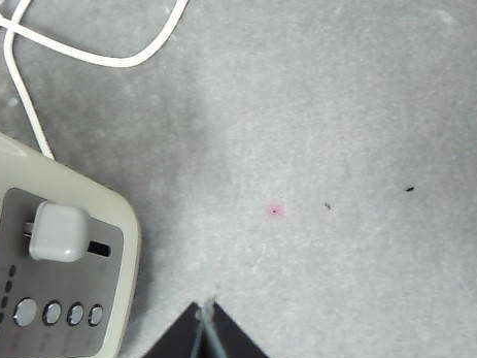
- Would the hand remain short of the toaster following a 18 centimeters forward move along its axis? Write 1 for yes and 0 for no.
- 0
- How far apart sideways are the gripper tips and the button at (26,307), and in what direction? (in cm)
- 9.3 centimeters to the left
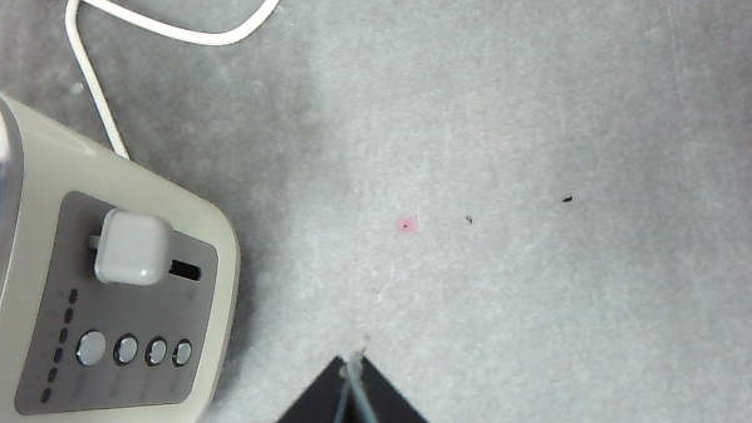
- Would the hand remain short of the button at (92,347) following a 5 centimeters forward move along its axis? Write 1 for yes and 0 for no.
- 1
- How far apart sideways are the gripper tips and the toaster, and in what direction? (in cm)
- 10.5 centimeters to the left
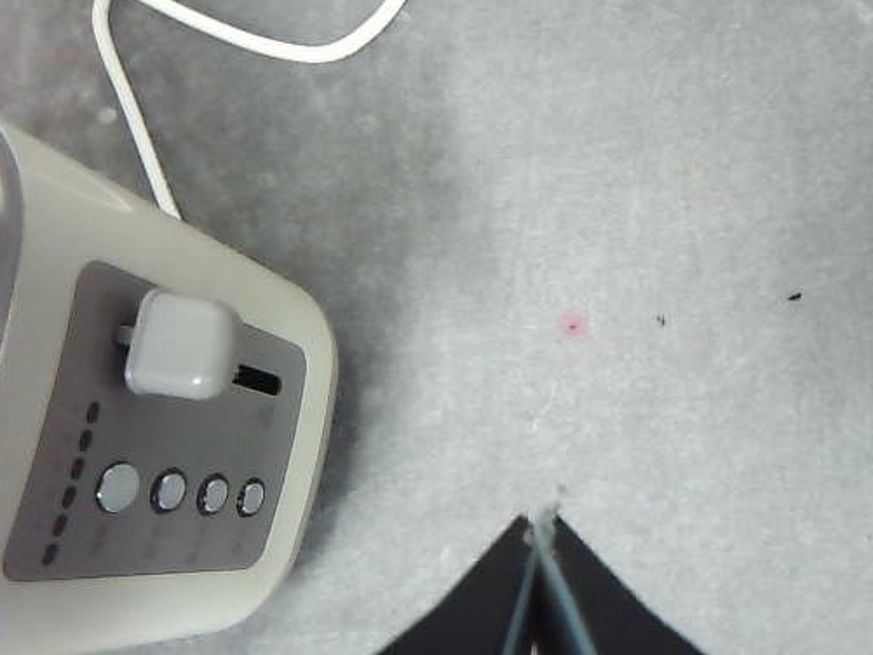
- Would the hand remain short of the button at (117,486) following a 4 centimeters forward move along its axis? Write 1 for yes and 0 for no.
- 1
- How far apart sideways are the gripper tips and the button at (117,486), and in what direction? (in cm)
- 12.1 centimeters to the left
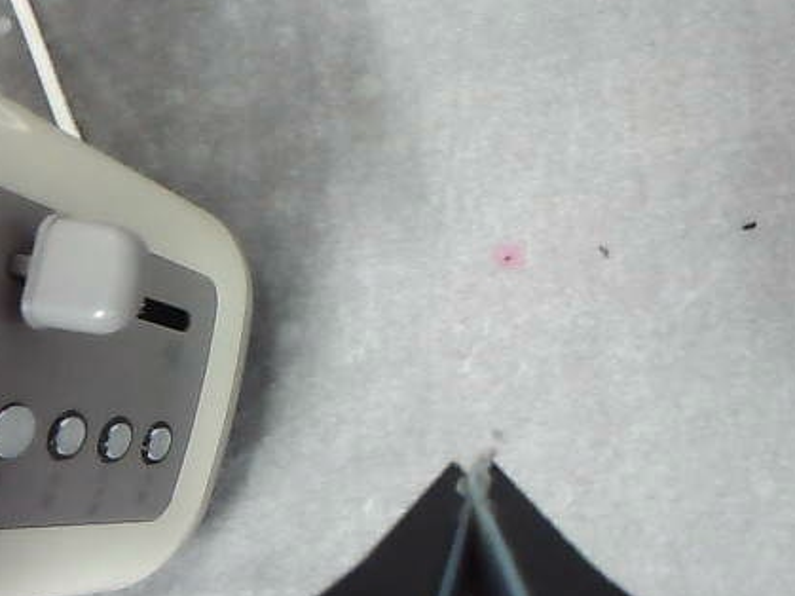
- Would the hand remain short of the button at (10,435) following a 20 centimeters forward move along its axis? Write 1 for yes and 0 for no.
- 0
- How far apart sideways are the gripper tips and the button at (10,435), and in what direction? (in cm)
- 12.1 centimeters to the left
